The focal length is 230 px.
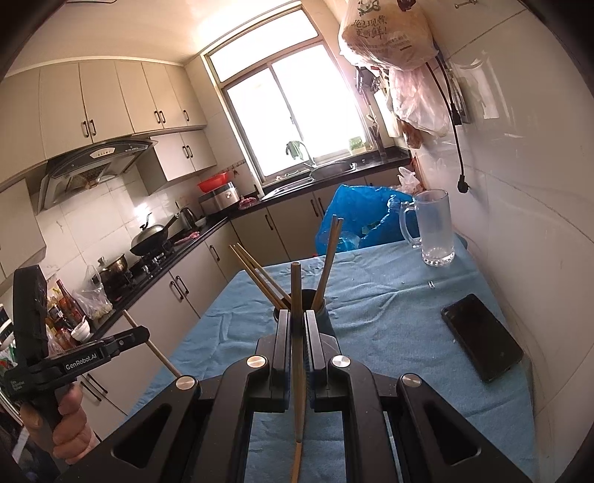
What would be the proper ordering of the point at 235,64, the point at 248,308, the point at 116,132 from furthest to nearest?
the point at 235,64, the point at 116,132, the point at 248,308

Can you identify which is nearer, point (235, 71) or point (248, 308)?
point (248, 308)

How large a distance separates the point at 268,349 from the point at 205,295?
1448 millimetres

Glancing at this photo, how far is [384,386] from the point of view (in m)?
0.067

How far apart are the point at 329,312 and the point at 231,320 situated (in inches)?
10.21

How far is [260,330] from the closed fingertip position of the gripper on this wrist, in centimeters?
37.5

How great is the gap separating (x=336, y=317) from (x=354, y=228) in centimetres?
51.3

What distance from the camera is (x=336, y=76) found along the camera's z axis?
1.520 m

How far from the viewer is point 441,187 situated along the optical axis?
0.784 meters

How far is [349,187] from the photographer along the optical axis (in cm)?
82.0

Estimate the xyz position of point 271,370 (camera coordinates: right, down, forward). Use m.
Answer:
(-0.008, 0.043, 0.078)

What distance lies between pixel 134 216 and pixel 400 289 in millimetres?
1878

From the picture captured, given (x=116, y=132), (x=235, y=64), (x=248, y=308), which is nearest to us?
(x=248, y=308)

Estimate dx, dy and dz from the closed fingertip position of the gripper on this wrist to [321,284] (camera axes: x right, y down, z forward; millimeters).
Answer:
(39, 2, 186)

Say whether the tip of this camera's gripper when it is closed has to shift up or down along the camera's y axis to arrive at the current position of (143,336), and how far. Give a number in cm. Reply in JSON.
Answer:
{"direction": "down", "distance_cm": 4.9}

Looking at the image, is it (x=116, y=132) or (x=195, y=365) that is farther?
(x=116, y=132)

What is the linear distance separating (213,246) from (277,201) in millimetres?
561

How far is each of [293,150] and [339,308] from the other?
1.618m

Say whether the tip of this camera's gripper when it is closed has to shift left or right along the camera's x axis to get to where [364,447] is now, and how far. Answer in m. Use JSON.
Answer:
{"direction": "right", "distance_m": 0.017}

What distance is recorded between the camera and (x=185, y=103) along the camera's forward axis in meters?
1.648

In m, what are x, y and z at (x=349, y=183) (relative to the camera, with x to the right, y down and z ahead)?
(0.373, -0.484, 1.418)

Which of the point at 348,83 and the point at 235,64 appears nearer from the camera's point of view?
the point at 348,83

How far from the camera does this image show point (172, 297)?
1.167m

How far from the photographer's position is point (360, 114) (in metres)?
1.601

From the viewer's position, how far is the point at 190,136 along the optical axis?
1.804 meters

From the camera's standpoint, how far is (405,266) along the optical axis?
476 millimetres

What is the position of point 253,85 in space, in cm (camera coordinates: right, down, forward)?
(-39.2, -169.0, 175.1)
